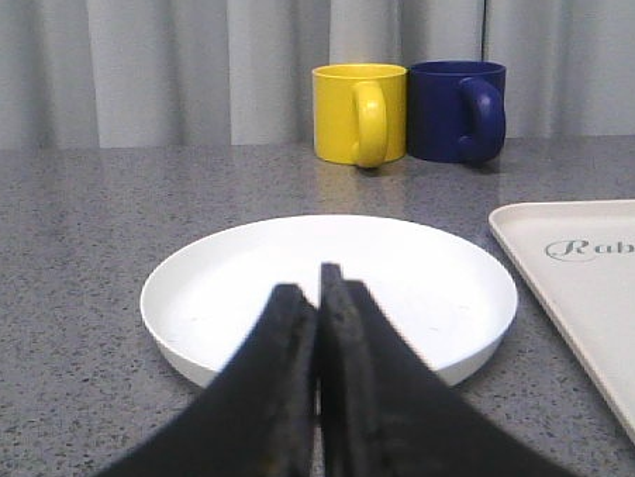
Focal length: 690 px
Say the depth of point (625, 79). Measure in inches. Maybe 26.8 inches.
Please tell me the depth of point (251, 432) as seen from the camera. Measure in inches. Looks like 2.9 inches.
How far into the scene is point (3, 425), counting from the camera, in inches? Somewhere near 11.3 inches.
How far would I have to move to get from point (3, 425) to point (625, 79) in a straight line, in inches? It's about 24.8 inches.
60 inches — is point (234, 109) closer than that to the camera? Yes
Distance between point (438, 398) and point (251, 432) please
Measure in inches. Best guess: 0.9 inches.
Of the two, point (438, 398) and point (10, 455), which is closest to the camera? Point (438, 398) is nearer.
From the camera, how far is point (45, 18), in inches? Its depth is about 26.8 inches.
